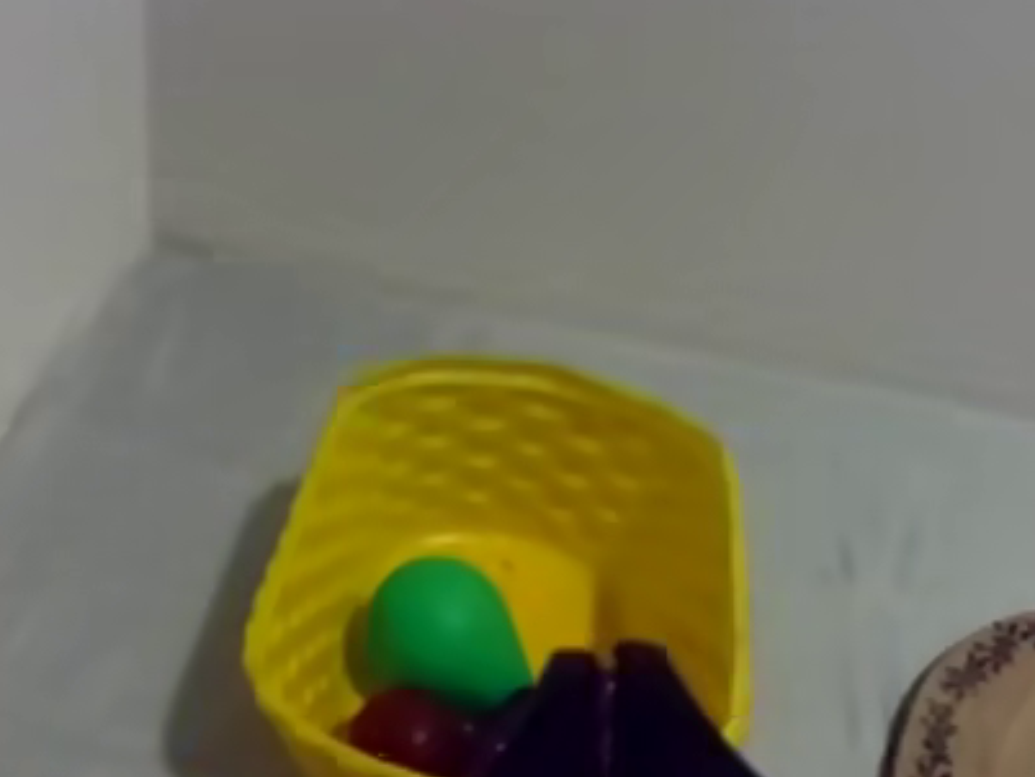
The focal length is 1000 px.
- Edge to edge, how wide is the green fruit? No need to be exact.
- Around 6cm.
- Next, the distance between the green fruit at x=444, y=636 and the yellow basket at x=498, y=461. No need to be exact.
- Around 11cm.
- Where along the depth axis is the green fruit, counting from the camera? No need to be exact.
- Around 41cm.
